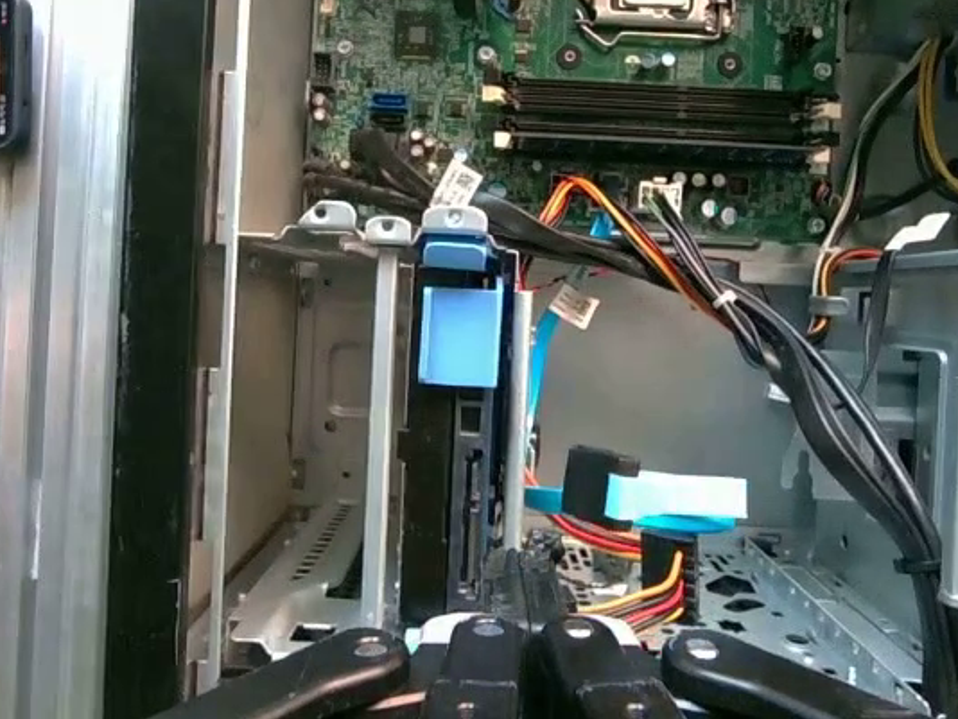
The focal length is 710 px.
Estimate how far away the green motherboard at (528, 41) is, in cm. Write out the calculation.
True size ≈ 24.2 cm
Edge pixels: (316, 35), (834, 52)
Size in pixels = √((834 − 316)² + (52 − 35)²) = 518 px
Depth = focal length × true size ÷ size in pixels = 710 × 24.2 ÷ 518 = 33.2 cm
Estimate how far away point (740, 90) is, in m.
0.323
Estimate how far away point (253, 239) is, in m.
0.196
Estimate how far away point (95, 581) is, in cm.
35.2
